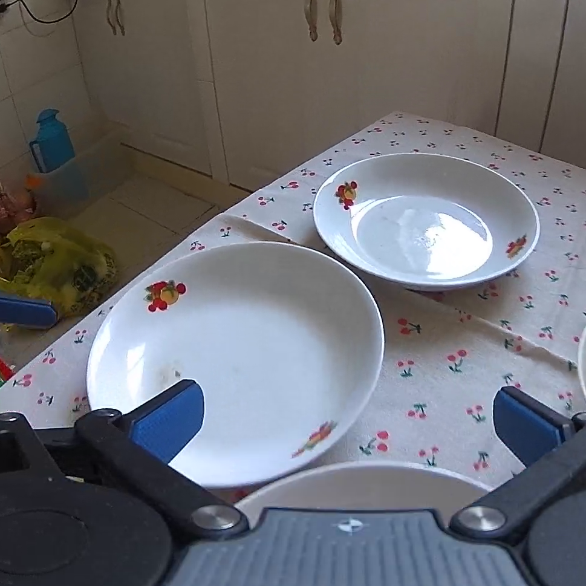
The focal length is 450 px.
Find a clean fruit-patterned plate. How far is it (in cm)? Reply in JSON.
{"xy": [413, 219], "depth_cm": 38.5}
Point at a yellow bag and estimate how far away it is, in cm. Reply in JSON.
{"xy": [61, 265], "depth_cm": 99.3}
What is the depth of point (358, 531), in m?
0.05
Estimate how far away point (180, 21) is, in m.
1.00
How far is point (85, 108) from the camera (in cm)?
151.7
